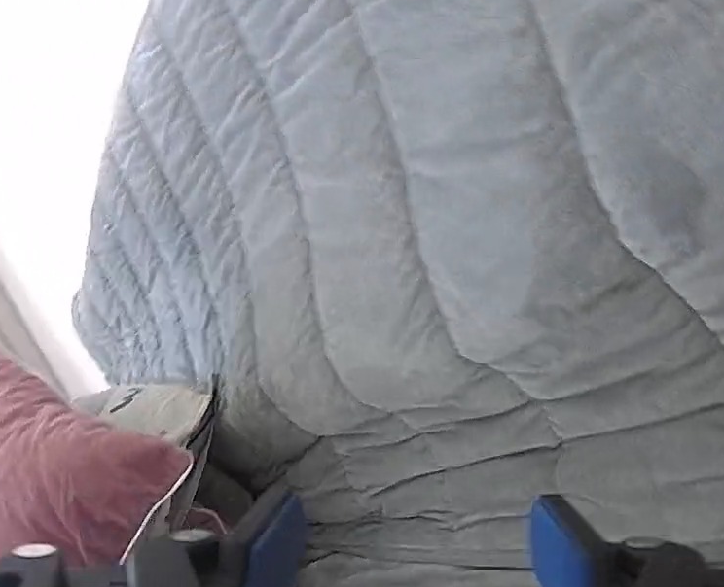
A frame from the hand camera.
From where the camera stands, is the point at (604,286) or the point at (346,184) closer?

The point at (604,286)

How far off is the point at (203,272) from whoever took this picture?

Around 859 millimetres

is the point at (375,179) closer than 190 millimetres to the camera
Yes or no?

No

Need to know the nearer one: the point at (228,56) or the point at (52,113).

The point at (228,56)

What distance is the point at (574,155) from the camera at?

Around 330 millimetres

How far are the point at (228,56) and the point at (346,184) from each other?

Around 226 millimetres

